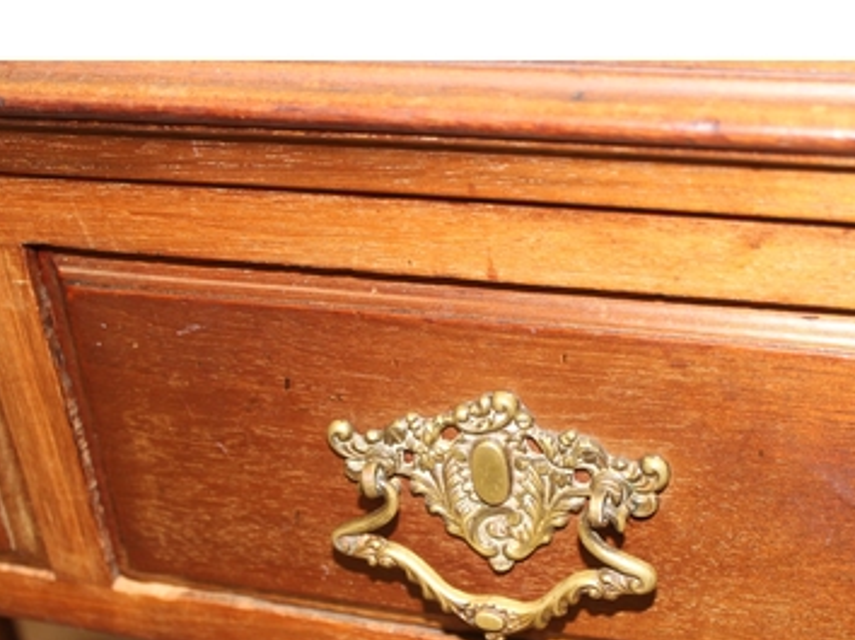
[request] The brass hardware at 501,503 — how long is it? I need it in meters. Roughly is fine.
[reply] Maybe 0.10 meters.
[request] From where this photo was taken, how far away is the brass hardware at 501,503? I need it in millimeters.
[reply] Close to 581 millimeters.
